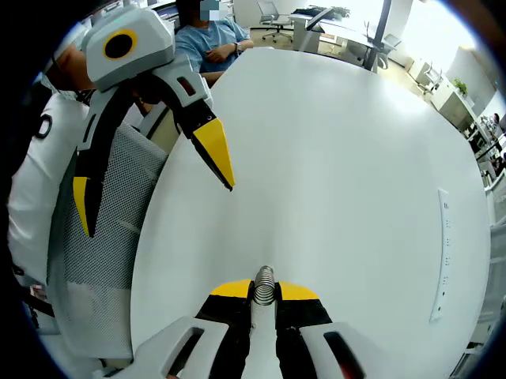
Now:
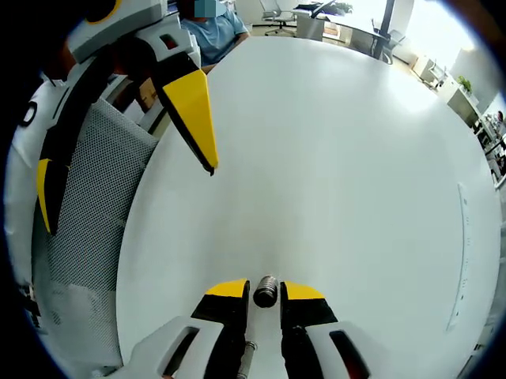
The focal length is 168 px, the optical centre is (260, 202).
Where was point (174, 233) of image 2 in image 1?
[187, 237]
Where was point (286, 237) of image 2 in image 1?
[282, 239]
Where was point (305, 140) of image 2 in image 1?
[299, 156]
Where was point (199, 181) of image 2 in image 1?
[207, 190]
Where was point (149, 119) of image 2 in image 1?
[148, 123]
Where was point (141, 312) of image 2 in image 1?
[156, 308]
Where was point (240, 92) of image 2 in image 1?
[242, 108]
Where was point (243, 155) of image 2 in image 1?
[245, 169]
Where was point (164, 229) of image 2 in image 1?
[178, 234]
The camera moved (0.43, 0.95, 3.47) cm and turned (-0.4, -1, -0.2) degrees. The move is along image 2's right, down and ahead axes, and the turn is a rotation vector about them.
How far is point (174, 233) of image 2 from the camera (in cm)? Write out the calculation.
Same point in image 1: (187, 237)
Lens distortion: too large to triangulate
Depth by eye: about 16.9 cm
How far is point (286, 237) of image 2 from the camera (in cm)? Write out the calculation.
Same point in image 1: (282, 239)
Lens distortion: small
Corrected for the turn = (282, 239) rotated by (0.4, 1, 0.2) degrees = (285, 238)
Shift in x = 285 - 286 = -1 px, too small to triangulate
Depth by eye: about 15.9 cm
